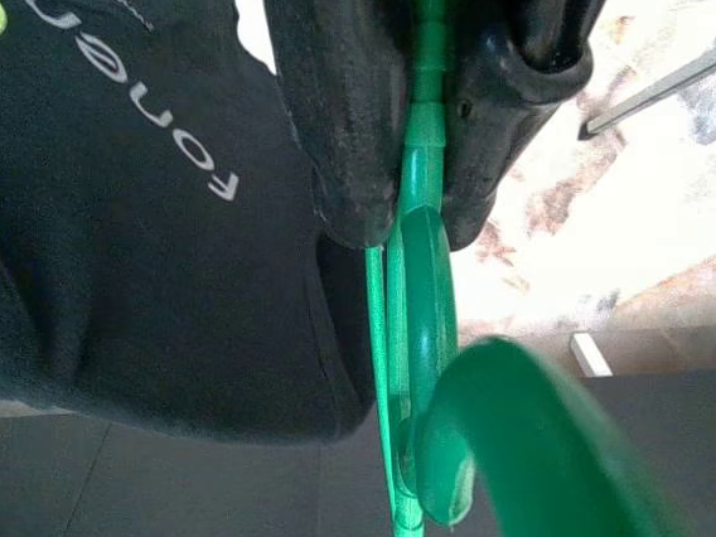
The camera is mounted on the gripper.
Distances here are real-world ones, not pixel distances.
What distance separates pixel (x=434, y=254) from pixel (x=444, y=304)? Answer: My estimate is 0.7cm.
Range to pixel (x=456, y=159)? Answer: Roughly 7.2cm.
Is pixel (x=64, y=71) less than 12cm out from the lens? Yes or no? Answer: no
